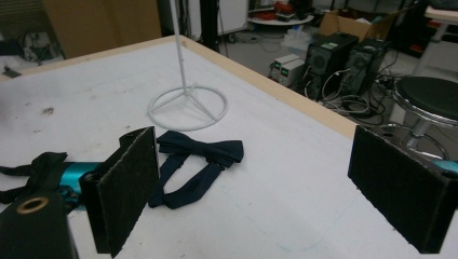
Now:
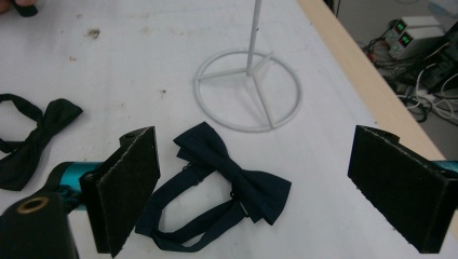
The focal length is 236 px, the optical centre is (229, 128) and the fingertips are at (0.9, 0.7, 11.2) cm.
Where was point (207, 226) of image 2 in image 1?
[199, 181]
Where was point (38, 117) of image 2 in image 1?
[28, 169]
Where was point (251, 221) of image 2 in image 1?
[227, 171]
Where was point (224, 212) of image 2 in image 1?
[206, 170]
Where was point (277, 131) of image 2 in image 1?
[219, 121]
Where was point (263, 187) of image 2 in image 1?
[225, 148]
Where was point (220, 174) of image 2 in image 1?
[194, 155]
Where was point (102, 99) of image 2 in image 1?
[78, 146]
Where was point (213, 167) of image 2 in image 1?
[188, 150]
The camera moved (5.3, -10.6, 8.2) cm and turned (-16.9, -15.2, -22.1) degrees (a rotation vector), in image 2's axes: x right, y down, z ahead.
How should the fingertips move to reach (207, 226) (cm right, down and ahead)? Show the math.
In image 1: (199, 181)
Lens distortion: small
Without the rotation = (199, 181) rotated by (16.9, 15.2, 22.1) degrees = (257, 109)
Parallax in y = 109 - 226 = -117 px
Pixels from centre = 109 - 128 = -19 px
Depth = (focal length * move down - pixels from centre * move ahead) / parallax = (236 * (-10.6) - (-19) * 8.2) / (-117) = (-2501.6 - (-155.8)) / (-117) = -2345.8 / (-117) = 20.0 cm
Right of the camera = (x - centre x) * depth / focal length = (207 - 229) * 20.0 / 236 = -1.9 cm
Down from the camera = (y - centre y) * depth / focal length = (226 - 128) * 20.0 / 236 = 8.3 cm
From the fingertips = (right, down, depth) - fingertips = (-1.9, 8.3, 20.0) - (0.9, 0.7, 11.2) = (-2.8, 7.6, 8.8) cm
Would closing now pinch that exact spot? no
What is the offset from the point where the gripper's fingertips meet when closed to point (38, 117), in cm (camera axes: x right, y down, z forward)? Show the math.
In image 1: (28, 169)
Lens distortion: small
Without the rotation = (28, 169) rotated by (16.9, 15.2, 22.1) degrees = (124, 41)
Parallax in x = 124 - 38 = 86 px
Pixels from centre = 124 - 229 = -105 px
Depth = (focal length * move right - pixels from centre * move ahead) / parallax = (236 * 5.3 - (-105) * 8.2) / 86 = (1250.8 - (-861)) / 86 = 2111.8 / 86 = 24.6 cm
Right of the camera ≈ -20.2 cm
Down from the camera ≈ -1.2 cm
From the fingertips = (right, down, depth) - fingertips = (-20.2, -1.2, 24.6) - (0.9, 0.7, 11.2) = (-21.1, -1.9, 13.4) cm
Would closing now pinch that exact spot? no
